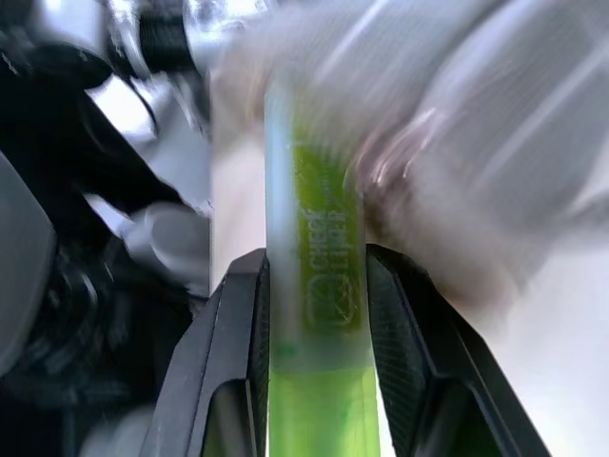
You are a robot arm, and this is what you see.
The depth of the spot at (x=185, y=346) is sixty-three millimetres.
Measured point to point, the spot at (x=414, y=391) and the light green marker at (x=320, y=285) are thirty-three millimetres apart.
The spot at (x=155, y=70) is at a depth of two hundred ninety-two millimetres.
The camera sees the light green marker at (x=320, y=285) at a depth of eighty-eight millimetres.
The spot at (x=377, y=436) lies at roughly ninety-one millimetres from the camera.
